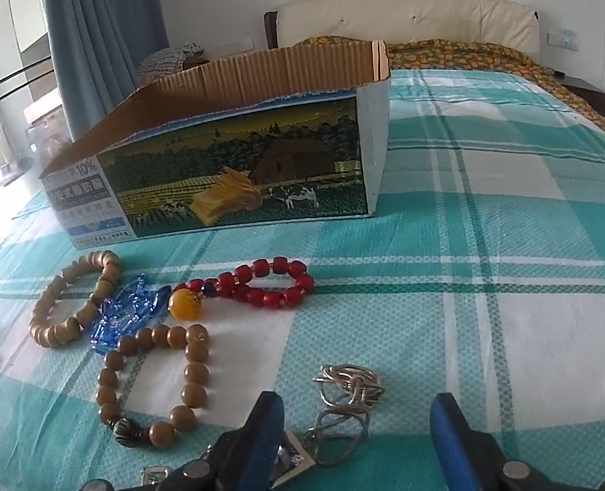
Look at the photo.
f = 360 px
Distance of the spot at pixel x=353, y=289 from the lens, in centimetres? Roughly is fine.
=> 18 centimetres
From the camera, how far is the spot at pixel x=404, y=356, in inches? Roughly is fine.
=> 6 inches
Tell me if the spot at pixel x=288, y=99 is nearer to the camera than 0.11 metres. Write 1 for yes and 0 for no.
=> 0
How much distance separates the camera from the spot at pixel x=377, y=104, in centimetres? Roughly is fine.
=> 20 centimetres
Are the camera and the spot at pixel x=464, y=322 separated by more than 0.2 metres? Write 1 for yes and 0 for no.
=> 0
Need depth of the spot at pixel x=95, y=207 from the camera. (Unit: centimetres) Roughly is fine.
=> 26 centimetres
